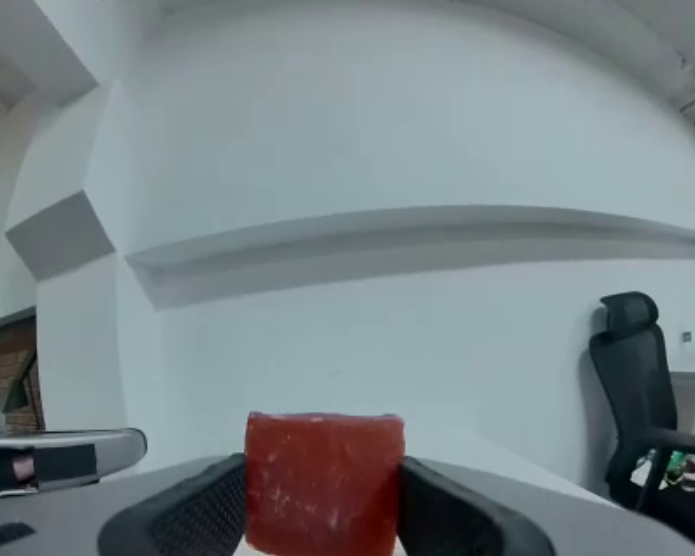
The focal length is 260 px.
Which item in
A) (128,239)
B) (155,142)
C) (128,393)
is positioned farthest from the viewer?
(155,142)

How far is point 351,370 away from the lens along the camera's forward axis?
30.13 inches

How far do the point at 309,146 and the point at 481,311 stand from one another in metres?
0.763

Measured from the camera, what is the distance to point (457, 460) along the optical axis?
0.584 m

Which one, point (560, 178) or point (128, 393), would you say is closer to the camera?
point (128, 393)

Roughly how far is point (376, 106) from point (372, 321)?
0.734 m

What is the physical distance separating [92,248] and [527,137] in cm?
153.1

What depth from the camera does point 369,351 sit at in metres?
0.785

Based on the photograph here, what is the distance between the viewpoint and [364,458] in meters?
0.078

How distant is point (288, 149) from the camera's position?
2.578ft

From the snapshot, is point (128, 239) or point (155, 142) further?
point (155, 142)

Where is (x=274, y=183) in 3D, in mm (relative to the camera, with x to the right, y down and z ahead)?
(-207, -279, 749)

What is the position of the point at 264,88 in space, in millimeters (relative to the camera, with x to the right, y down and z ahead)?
(-289, -701, 866)

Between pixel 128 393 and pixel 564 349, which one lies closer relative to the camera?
pixel 128 393

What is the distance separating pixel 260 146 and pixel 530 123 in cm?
103.8

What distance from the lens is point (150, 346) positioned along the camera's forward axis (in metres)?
0.706

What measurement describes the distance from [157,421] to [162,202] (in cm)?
68.8

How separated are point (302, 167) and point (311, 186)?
0.075 metres

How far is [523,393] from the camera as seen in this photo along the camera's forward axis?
30.48 inches

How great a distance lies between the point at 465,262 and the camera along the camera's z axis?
889mm

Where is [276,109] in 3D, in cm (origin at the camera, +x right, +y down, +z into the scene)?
(-23.1, -58.0, 83.5)

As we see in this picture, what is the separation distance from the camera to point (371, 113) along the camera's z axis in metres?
0.852

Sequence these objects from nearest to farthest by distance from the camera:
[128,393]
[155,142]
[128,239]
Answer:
[128,393] < [128,239] < [155,142]
